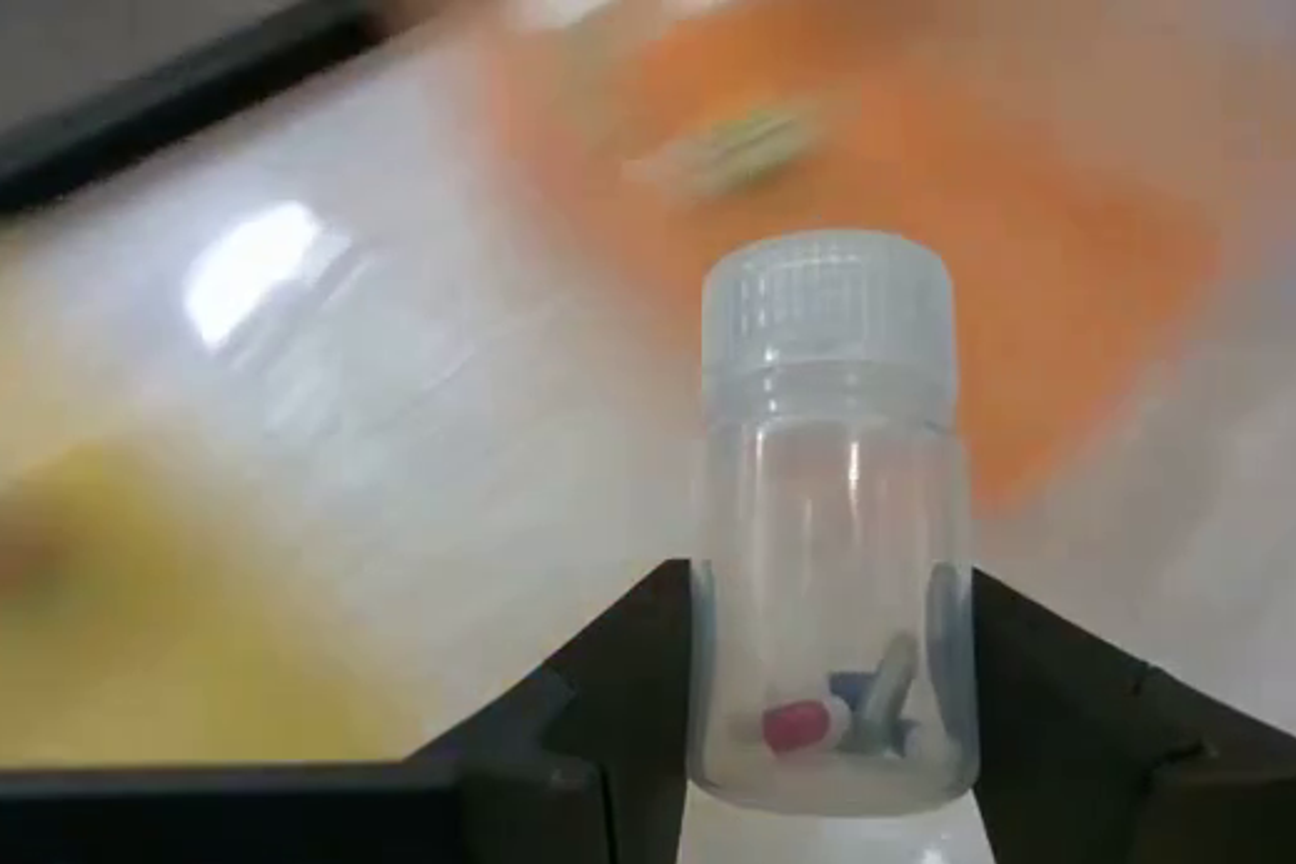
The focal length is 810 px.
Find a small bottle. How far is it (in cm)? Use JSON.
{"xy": [832, 638], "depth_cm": 8.5}
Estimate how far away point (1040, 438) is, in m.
0.293
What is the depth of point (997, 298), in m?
0.326
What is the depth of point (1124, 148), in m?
0.386
